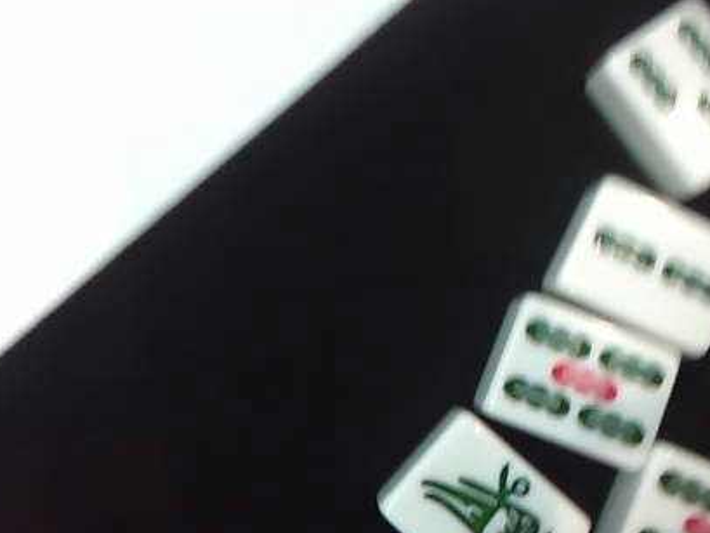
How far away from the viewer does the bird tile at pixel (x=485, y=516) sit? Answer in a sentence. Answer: That's 7.4 in.
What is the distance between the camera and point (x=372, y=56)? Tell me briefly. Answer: Roughly 9.1 in.
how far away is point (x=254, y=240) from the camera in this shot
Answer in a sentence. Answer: It's roughly 8.7 in from the lens.
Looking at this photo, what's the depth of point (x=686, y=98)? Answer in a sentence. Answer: I'd estimate 8.1 in.
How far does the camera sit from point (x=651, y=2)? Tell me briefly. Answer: 9.2 in, roughly.
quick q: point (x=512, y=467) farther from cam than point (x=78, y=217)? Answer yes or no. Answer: No.
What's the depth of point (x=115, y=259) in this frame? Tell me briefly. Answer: Roughly 8.7 in.
